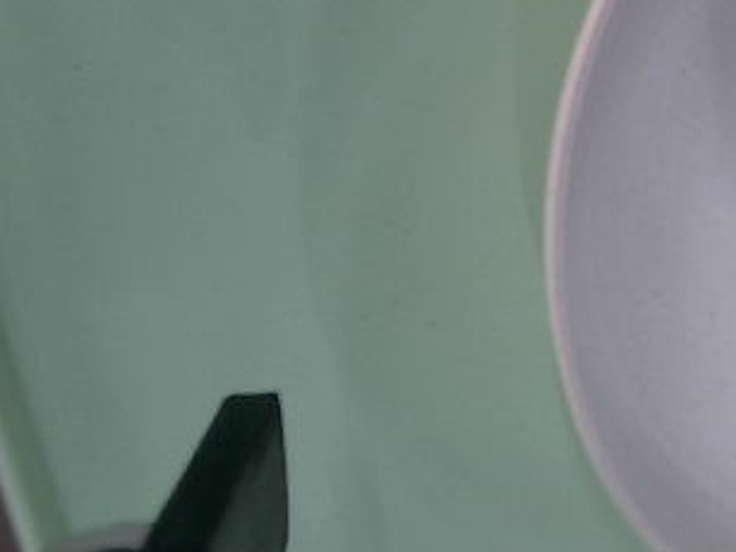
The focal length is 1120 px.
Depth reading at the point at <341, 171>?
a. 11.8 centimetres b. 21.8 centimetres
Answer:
b
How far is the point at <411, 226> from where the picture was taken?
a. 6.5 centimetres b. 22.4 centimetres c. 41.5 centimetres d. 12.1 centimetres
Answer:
b
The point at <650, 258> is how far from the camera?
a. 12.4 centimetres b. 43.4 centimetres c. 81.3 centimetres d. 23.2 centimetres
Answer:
d
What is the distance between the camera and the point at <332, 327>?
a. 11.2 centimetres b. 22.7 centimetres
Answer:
b
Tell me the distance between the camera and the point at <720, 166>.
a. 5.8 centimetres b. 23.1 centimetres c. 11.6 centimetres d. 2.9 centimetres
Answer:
b
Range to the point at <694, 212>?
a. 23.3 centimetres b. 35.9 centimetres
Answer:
a
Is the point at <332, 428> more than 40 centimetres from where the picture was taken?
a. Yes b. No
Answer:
b
